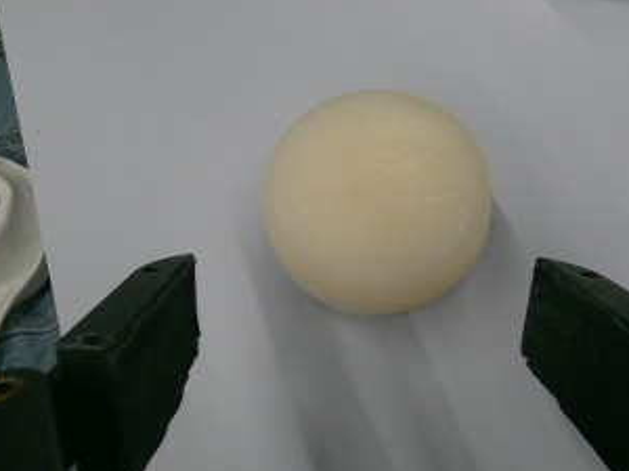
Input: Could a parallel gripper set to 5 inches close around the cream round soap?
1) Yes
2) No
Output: 1) Yes
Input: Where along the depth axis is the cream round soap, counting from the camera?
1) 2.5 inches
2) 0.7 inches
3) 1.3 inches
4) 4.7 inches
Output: 4) 4.7 inches
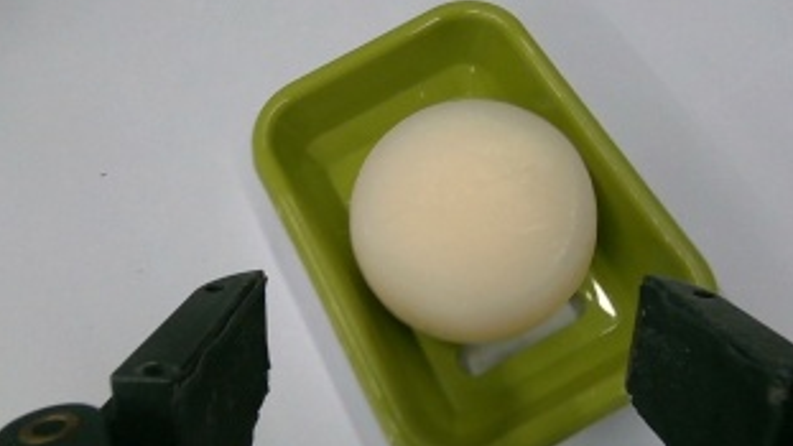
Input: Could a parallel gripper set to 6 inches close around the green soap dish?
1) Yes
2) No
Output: 1) Yes
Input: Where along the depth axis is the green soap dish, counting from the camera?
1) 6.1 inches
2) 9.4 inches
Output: 1) 6.1 inches
